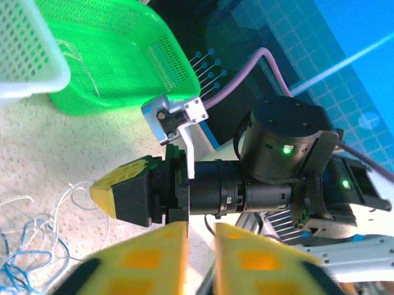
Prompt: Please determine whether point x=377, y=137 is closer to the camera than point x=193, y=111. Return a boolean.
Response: False

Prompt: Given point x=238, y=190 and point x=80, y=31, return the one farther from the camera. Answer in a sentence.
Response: Point x=80, y=31 is more distant.

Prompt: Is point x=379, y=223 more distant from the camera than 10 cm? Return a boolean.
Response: True

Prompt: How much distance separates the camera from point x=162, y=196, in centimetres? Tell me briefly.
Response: Maybe 23.5 cm.

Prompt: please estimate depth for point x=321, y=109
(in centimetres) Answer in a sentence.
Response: It's roughly 21.0 cm from the lens.

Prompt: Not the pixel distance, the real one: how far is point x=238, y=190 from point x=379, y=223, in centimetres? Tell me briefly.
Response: Estimated: 14.4 cm.

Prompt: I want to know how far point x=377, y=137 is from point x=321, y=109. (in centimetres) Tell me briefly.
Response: Around 50.6 cm.

